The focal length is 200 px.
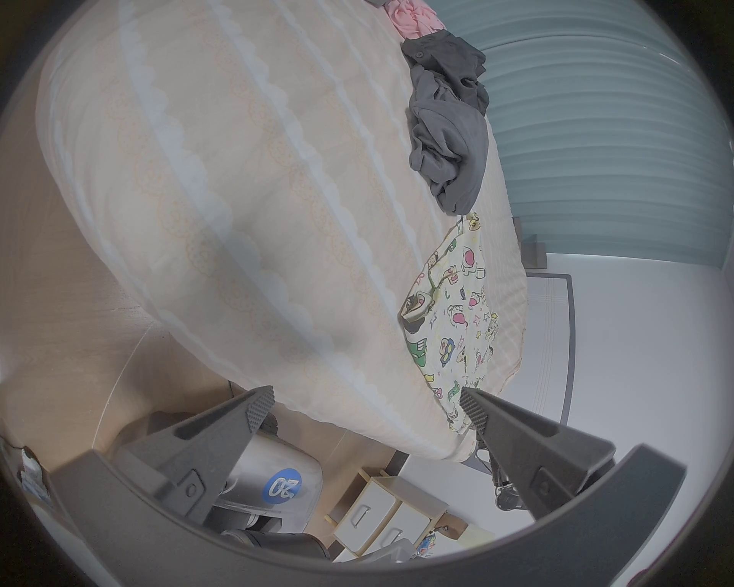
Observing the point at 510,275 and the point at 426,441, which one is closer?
the point at 426,441

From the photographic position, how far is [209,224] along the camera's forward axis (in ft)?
0.294

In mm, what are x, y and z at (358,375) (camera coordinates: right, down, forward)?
(-8, 78, 182)

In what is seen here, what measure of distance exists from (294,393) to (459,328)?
0.266 m

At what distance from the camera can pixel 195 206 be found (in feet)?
0.270

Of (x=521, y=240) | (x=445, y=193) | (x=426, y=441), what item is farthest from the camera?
(x=521, y=240)

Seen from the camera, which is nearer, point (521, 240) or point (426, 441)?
point (426, 441)

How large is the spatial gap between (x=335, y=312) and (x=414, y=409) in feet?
0.707

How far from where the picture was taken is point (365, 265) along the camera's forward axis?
173 mm

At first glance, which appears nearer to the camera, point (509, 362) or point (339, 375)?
point (339, 375)

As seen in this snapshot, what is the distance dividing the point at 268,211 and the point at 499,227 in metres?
0.858

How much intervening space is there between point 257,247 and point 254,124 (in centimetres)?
8.4

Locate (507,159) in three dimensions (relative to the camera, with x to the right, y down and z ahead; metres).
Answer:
(1.042, -0.995, 1.088)

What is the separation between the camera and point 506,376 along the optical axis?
770 mm

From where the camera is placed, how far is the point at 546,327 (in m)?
1.047

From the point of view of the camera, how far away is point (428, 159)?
8.56 inches

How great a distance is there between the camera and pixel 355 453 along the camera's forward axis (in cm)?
81.5

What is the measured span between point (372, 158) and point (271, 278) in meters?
0.150

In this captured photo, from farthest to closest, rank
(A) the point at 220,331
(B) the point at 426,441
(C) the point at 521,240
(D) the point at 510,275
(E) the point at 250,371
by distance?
(C) the point at 521,240, (D) the point at 510,275, (B) the point at 426,441, (E) the point at 250,371, (A) the point at 220,331

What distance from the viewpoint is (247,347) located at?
120 millimetres

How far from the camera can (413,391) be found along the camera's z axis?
25.5 cm

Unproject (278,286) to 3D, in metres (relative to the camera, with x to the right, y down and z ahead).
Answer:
(-0.057, -0.005, 0.124)

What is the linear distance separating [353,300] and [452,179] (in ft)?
0.712
